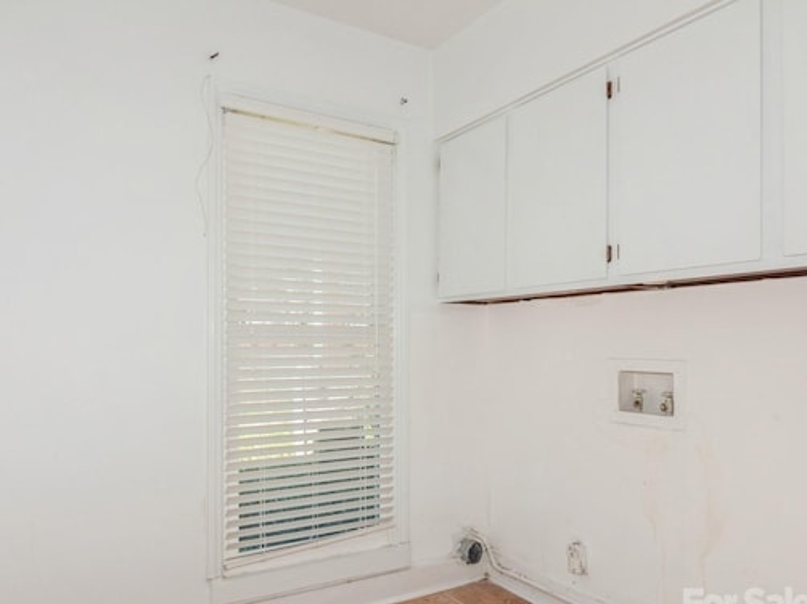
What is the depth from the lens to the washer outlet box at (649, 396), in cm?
222.3
